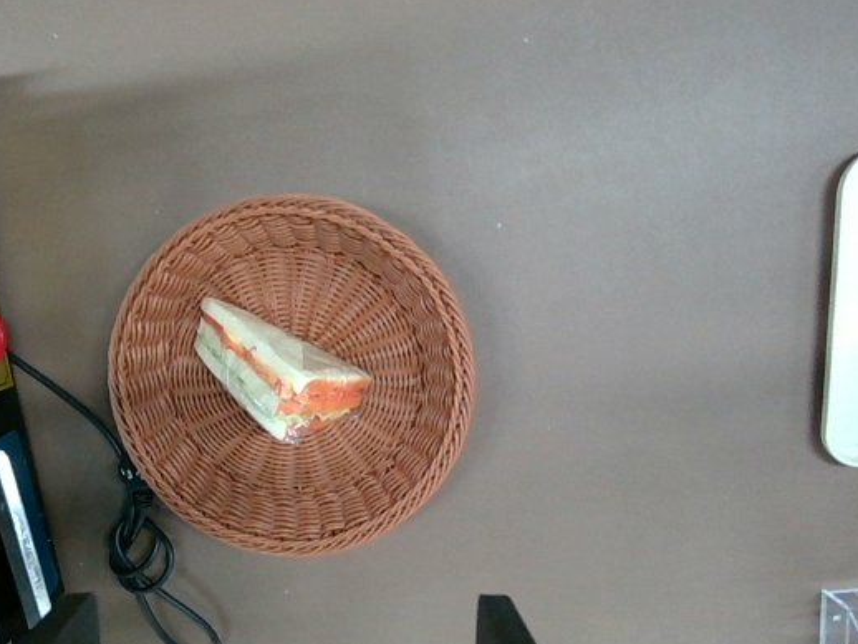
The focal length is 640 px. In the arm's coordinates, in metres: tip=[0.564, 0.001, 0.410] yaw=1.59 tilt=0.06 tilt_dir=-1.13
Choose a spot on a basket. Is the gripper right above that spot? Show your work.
Basket: at (320, 267)
Where the gripper would land: (346, 386)
Offset right in the image: about -0.023 m
Offset up in the image: about 0.088 m
Image right, in the arm's axes = (cos(yaw), sin(yaw)) = (cos(1.59), sin(1.59)) = (-0.019, 1.000)
Image up, in the arm's axes = (-sin(yaw), cos(yaw)) = (-1.000, -0.019)
Move = offset right * image right + offset up * image up = -0.023 * (-0.019, 1.000) + 0.088 * (-1.000, -0.019) = (-0.088, -0.025) m
Goal = tip + move = (0.564, 0.001) + (-0.088, -0.025) = (0.476, -0.024) m
Distance to move = sqrt((-0.088)^2 + (-0.025)^2) = 0.091 m
Lined up (within 0.02 m)? 0.091 >= 0.02, so no
